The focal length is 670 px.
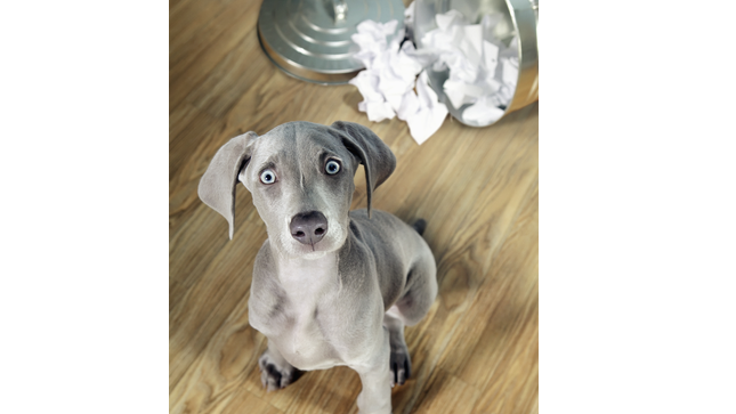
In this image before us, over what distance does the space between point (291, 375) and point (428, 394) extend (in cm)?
42

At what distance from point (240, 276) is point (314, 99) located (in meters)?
0.77

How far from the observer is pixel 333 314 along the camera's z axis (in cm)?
145

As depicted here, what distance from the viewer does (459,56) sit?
99.5 inches

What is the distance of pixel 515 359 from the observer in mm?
2088

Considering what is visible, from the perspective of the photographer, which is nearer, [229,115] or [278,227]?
[278,227]

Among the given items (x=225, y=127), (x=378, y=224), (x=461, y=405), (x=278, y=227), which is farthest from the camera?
(x=225, y=127)

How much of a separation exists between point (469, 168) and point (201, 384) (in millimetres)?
1189

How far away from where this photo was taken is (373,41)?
2.58 m

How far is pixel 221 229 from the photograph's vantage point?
2266 mm

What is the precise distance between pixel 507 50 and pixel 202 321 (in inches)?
58.0

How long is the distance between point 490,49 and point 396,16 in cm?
41

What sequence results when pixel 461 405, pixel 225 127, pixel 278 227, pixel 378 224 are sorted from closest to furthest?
pixel 278 227
pixel 378 224
pixel 461 405
pixel 225 127

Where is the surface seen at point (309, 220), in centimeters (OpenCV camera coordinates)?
(-10, 2, 118)

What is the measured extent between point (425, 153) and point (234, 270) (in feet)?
2.68

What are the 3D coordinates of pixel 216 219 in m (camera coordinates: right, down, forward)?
(-0.52, 0.04, 2.28)

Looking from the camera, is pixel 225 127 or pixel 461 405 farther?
pixel 225 127

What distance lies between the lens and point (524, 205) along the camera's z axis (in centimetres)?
236

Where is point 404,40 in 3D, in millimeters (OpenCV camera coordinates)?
(147, -670, 2694)

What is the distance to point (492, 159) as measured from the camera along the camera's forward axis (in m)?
2.45

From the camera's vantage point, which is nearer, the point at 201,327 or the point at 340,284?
the point at 340,284

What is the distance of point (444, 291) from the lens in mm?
2195

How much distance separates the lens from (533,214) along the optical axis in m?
2.35
